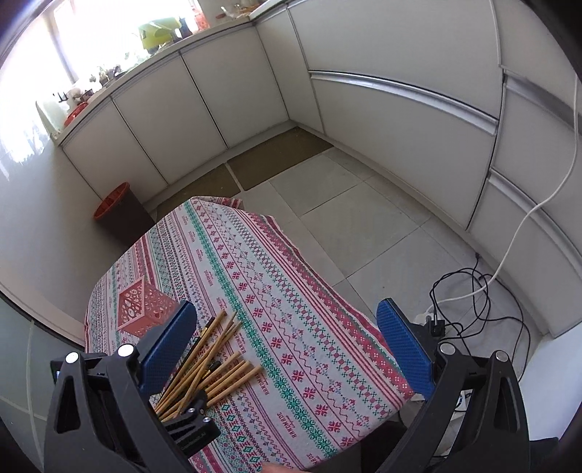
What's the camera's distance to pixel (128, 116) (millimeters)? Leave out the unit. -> 777
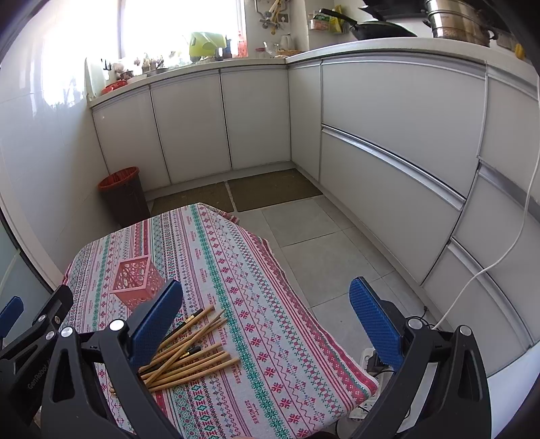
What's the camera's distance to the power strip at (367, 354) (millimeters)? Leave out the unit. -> 433
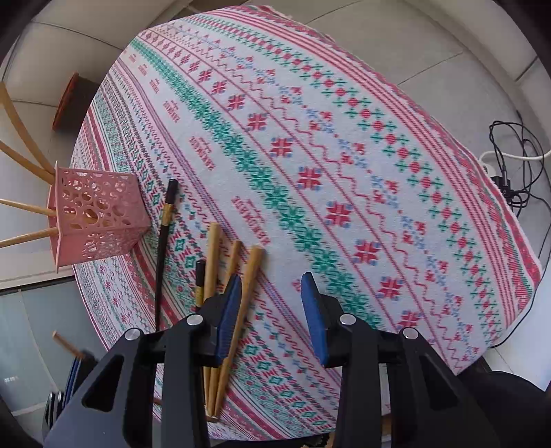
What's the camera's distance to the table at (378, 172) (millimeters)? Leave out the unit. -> 111
